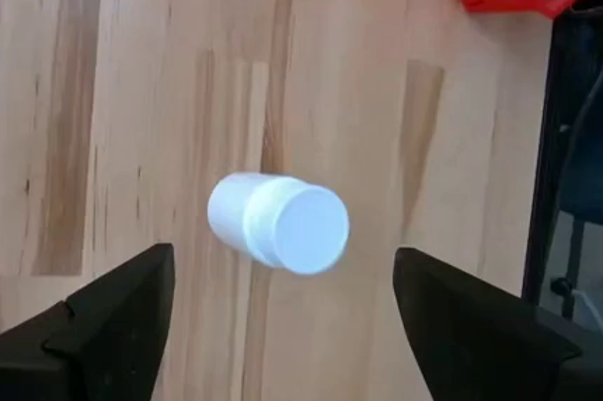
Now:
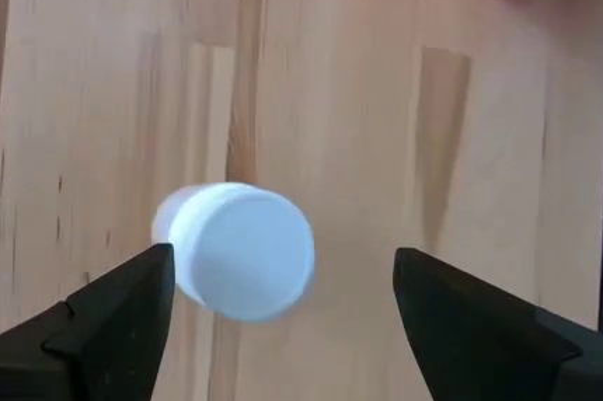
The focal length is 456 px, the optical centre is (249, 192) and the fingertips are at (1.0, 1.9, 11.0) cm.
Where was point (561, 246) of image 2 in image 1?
[502, 215]
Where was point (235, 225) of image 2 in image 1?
[299, 211]
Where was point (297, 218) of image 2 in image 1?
[340, 207]
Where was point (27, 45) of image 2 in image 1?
[113, 63]
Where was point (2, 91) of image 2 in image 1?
[94, 100]
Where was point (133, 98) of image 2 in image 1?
[193, 104]
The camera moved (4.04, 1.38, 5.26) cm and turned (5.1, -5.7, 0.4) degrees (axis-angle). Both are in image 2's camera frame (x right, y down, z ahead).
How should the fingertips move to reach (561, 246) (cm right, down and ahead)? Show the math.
Match in image 1: (502, 215)
Lens distortion: small
Corrected for the turn = (502, 215) rotated by (-5.1, 5.7, -0.4) degrees = (568, 257)
Shift in y = 257 − 246 = 11 px
Pixels from centre = 257 − 192 = 65 px
Depth = (focal length × move down − pixels from centre × move ahead) / shift = (456 × 1.38 − 65 × 5.26) / 11 = (629.28 − 341.9) / 11 = 287.38 / 11 = 26.1 cm
Right of the camera ≈ 18.1 cm
Down from the camera ≈ 3.1 cm
From the fingertips = (right, down, depth) − fingertips = (18.1, 3.1, 26.1) − (1.0, 1.9, 11.0) = (17.1, 1.2, 15.1) cm
If I closed now, would that point be between the fingertips? no
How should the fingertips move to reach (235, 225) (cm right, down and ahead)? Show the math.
Match in image 1: (299, 211)
Lens distortion: small
Corrected for the turn = (299, 211) rotated by (-5.1, 5.7, -0.4) degrees = (346, 252)
Shift in x = 346 − 235 = 111 px
Pixels from centre = 346 − 249 = 97 px
Depth = (focal length × move right − pixels from centre × move ahead) / shift = (456 × 4.04 − 97 × 5.26) / 111 = (1842.24 − 510.22) / 111 = 1332.02 / 111 = 12.0 cm
Right of the camera = (x − centre x) × depth / focal length = (235 − 249) × 12.0 / 456 = -0.4 cm
Down from the camera = (y − centre y) × depth / focal length = (225 − 192) × 12.0 / 456 = 0.9 cm
From the fingertips = (right, down, depth) − fingertips = (-0.4, 0.9, 12.0) − (1.0, 1.9, 11.0) = (-1.4, -1.0, 1.0) cm
If I closed now, would that point be between the fingertips? maybe
